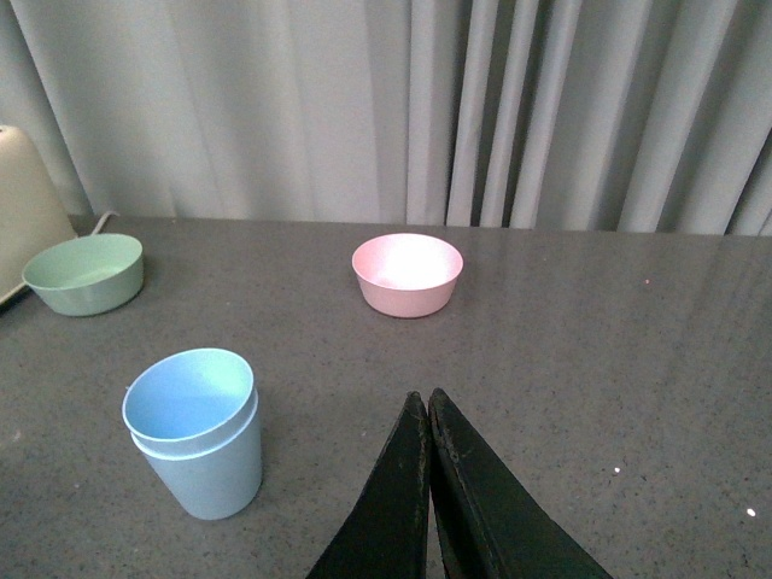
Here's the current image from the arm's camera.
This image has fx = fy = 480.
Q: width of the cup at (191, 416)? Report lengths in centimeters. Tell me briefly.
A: About 7 centimetres across.
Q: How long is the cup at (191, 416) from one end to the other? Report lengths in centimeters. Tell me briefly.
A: Around 11 centimetres, longest side.
